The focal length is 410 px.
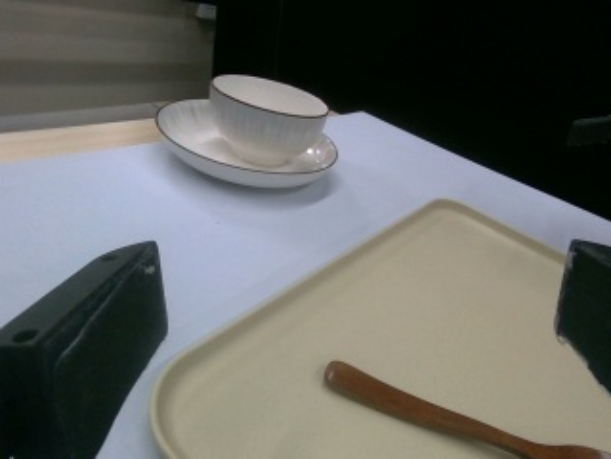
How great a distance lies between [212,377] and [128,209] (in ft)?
0.533

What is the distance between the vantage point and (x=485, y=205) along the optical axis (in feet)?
1.597

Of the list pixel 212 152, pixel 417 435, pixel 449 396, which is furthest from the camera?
pixel 212 152

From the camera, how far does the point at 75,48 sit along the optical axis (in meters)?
1.412

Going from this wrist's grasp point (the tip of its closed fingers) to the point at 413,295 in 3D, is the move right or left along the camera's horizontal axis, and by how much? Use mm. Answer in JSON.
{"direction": "right", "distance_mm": 64}

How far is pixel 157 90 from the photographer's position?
1763mm

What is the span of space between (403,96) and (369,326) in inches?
48.01

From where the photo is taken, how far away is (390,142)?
61.1cm

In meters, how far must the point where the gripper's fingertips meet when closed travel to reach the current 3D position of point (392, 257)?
0.229

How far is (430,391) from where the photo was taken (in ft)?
0.742

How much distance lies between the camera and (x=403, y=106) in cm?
134.4

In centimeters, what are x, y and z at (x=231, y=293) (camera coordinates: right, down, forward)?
(-4.5, 4.0, 25.8)

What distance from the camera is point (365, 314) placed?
0.267m

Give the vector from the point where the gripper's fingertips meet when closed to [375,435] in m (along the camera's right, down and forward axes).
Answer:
(0.019, 0.091, 0.083)

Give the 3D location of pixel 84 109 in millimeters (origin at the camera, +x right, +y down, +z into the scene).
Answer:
(-814, -442, 1544)

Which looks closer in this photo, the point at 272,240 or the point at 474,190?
the point at 272,240

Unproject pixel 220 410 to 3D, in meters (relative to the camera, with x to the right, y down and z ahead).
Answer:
(-0.038, 0.081, 0.186)

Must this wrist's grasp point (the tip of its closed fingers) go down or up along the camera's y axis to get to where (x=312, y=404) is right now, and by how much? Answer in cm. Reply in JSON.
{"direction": "down", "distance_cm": 7.9}

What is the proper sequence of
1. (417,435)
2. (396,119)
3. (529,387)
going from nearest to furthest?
1. (417,435)
2. (529,387)
3. (396,119)

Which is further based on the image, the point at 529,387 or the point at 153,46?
the point at 153,46

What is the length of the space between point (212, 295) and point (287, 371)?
0.070 m

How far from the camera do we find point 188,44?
1.773 m

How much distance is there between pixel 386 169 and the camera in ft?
1.672

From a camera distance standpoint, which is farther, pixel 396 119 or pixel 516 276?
pixel 396 119

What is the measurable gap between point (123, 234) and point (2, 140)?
0.210 metres

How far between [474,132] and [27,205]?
121.5cm
